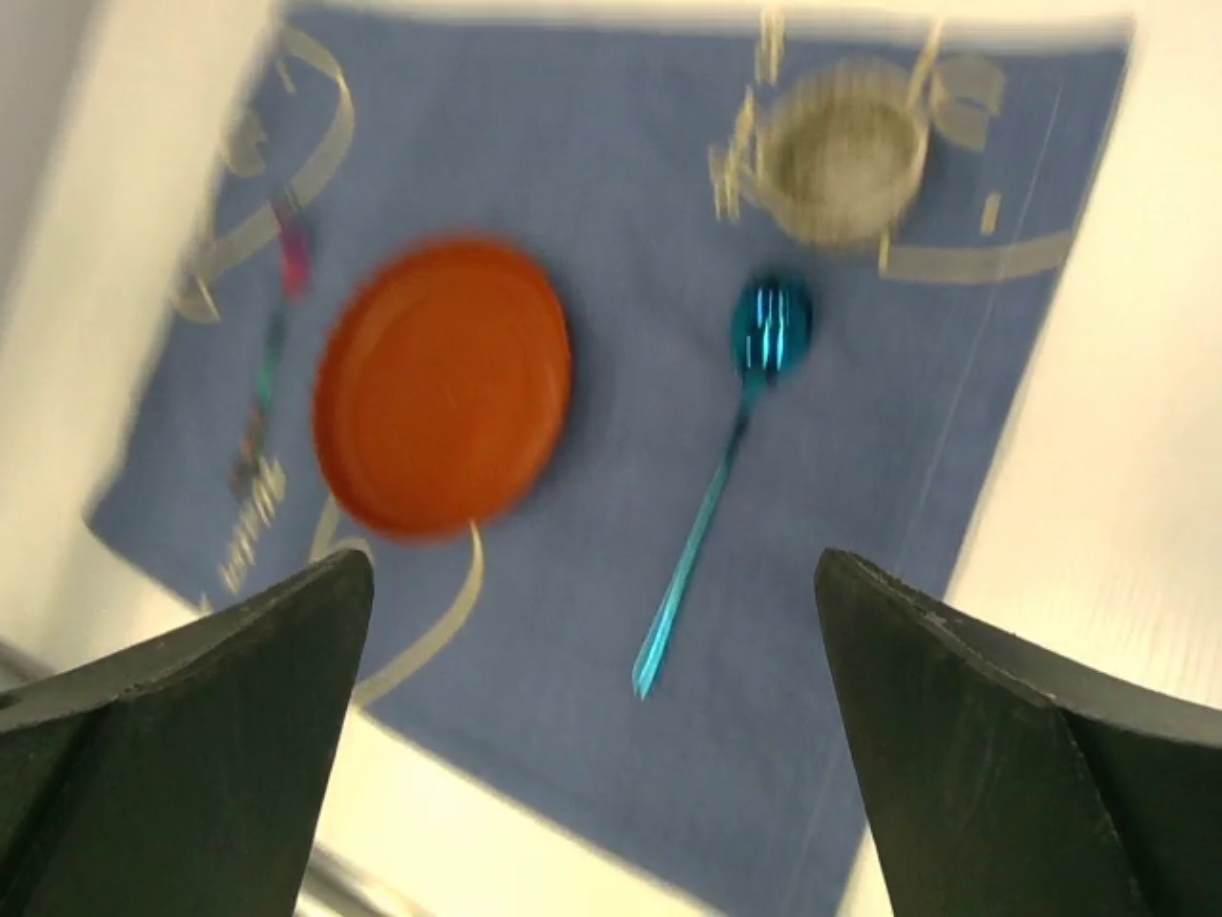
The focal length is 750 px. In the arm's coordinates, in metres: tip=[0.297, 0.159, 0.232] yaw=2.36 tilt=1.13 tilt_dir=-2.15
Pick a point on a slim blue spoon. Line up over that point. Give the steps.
Slim blue spoon: at (774, 316)
Where the gripper would land: (782, 601)
Offset right in the picture ~ 0.005 m
Offset up in the picture ~ 0.130 m
Picture right, in the arm's axes = (cos(yaw), sin(yaw)) = (cos(2.36), sin(2.36)) = (-0.710, 0.704)
Picture up, in the arm's axes = (-sin(yaw), cos(yaw)) = (-0.704, -0.710)
Move = offset right * picture right + offset up * picture up = 0.005 * (-0.710, 0.704) + 0.130 * (-0.704, -0.710) = (-0.095, -0.089) m
New position = tip + move = (0.297, 0.159) + (-0.095, -0.089) = (0.202, 0.070) m
Length of the move = sqrt((-0.095)**2 + (-0.089)**2) = 0.130 m
Already lined up (within 0.02 m)? 0.130 >= 0.02, so no
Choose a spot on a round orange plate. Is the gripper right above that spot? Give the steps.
Round orange plate: at (447, 363)
Where the gripper would land: (782, 601)
Offset right in the picture ~ -0.185 m
Offset up in the picture ~ 0.137 m
Picture right, in the arm's axes = (cos(yaw), sin(yaw)) = (cos(2.36), sin(2.36)) = (-0.710, 0.704)
Picture up, in the arm's axes = (-sin(yaw), cos(yaw)) = (-0.704, -0.710)
Move = offset right * picture right + offset up * picture up = -0.185 * (-0.710, 0.704) + 0.137 * (-0.704, -0.710) = (0.035, -0.228) m
New position = tip + move = (0.297, 0.159) + (0.035, -0.228) = (0.332, -0.069) m
Length of the move = sqrt(0.035**2 + (-0.228)**2) = 0.231 m
Lined up (within 0.02 m)? 0.231 >= 0.02, so no
